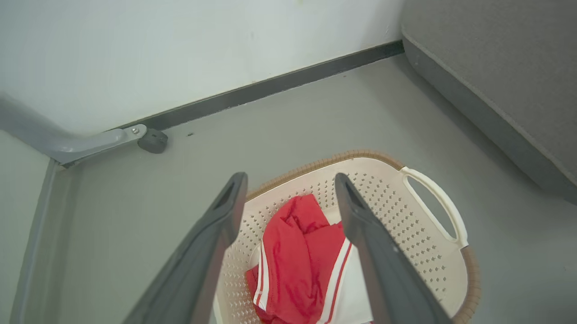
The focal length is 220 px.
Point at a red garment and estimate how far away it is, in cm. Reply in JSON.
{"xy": [295, 281], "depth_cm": 27.7}
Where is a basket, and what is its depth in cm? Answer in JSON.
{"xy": [437, 252], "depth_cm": 27.5}
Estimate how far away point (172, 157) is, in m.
0.511
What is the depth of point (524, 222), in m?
0.387
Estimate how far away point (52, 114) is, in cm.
42.7
